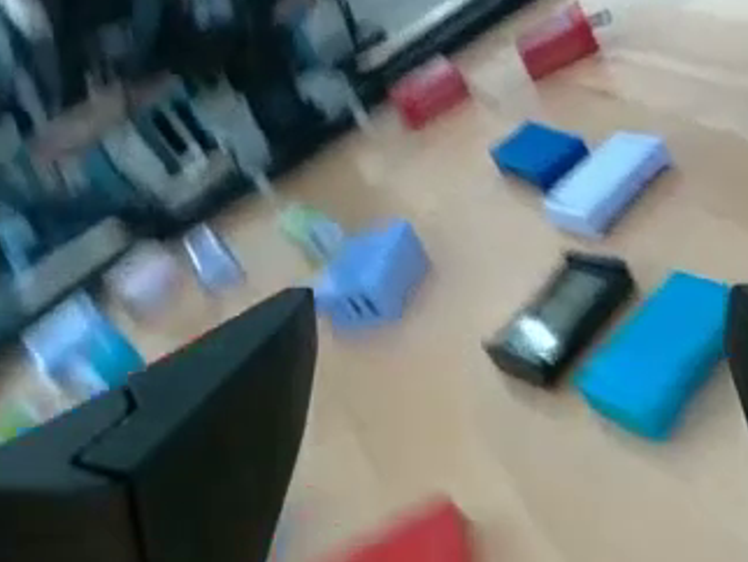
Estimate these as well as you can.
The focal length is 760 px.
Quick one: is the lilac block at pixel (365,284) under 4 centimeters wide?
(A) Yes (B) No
B
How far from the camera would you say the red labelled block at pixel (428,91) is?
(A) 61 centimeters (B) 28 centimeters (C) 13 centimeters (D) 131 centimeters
A
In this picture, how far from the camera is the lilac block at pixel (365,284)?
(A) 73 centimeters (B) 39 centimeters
B
